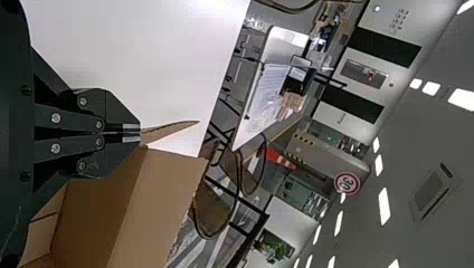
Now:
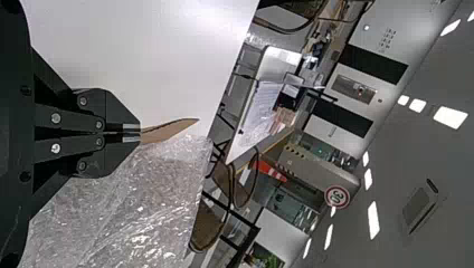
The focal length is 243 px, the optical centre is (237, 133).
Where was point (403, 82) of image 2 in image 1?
[415, 64]
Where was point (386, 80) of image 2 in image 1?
[397, 64]
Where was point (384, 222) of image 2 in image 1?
[395, 208]
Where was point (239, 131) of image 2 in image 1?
[245, 116]
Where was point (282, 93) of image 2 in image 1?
[288, 76]
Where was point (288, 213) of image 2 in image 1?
[298, 201]
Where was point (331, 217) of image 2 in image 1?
[341, 203]
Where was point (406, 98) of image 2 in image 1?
[419, 82]
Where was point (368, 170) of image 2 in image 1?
[378, 156]
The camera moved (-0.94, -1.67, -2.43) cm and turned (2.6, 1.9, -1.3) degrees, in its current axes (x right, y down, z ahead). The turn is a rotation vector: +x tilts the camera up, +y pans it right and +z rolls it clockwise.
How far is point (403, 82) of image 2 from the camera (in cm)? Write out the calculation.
Same point in image 1: (415, 64)
Lens distortion: small
Without the rotation = (415, 64) rotated by (-2.6, -1.9, 1.3) degrees = (402, 81)
Disparity in x = 402 - 403 = -1 px, too small to triangulate
Depth ≈ 867.1 cm
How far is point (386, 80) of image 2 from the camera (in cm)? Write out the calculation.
Same point in image 1: (397, 64)
Lens distortion: small
Without the rotation = (397, 64) rotated by (-2.6, -1.9, 1.3) degrees = (385, 80)
Disparity in x = 385 - 386 = -1 px, too small to triangulate
Depth ≈ 891.7 cm
